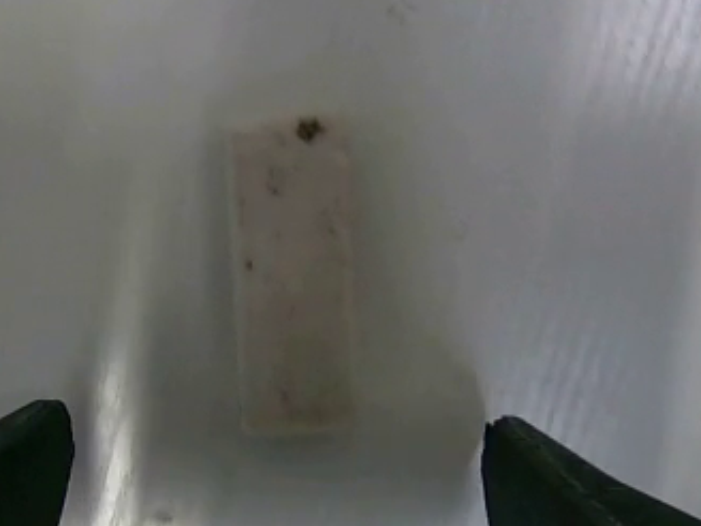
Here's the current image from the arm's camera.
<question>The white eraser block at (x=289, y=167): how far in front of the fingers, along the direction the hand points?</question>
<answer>Roughly 2.8 centimeters.</answer>
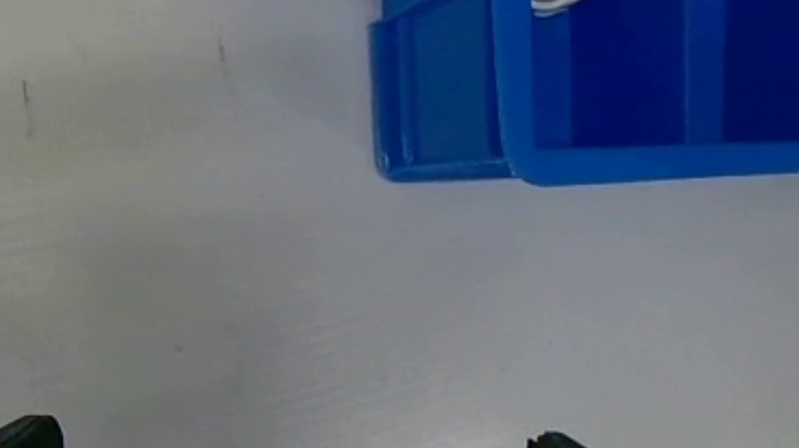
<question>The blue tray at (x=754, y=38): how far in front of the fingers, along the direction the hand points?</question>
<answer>Roughly 24.2 centimeters.</answer>
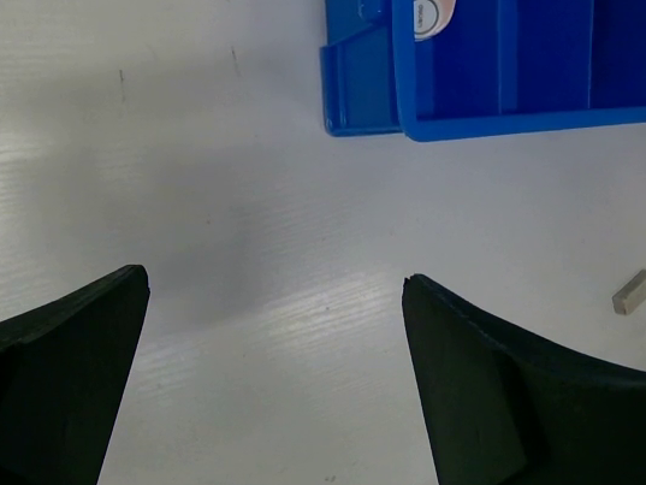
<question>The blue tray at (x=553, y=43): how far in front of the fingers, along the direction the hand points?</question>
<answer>Roughly 23.3 centimeters.</answer>
